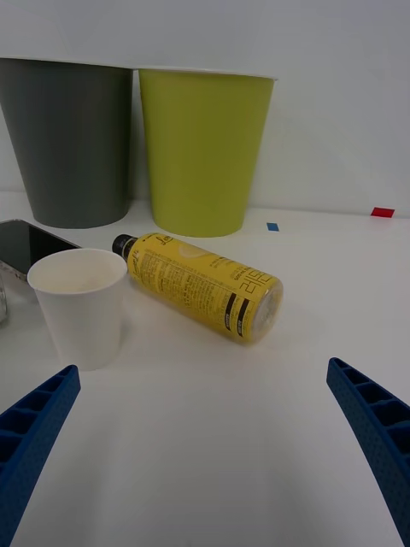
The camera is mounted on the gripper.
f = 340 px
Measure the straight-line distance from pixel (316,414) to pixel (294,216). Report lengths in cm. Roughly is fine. 46 centimeters
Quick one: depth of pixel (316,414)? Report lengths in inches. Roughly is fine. 10 inches
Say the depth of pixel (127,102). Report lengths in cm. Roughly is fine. 50 centimeters
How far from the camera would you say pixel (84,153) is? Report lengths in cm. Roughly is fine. 47 centimeters
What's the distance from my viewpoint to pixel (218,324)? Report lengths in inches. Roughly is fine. 12 inches
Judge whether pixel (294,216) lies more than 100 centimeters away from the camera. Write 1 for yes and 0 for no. 0
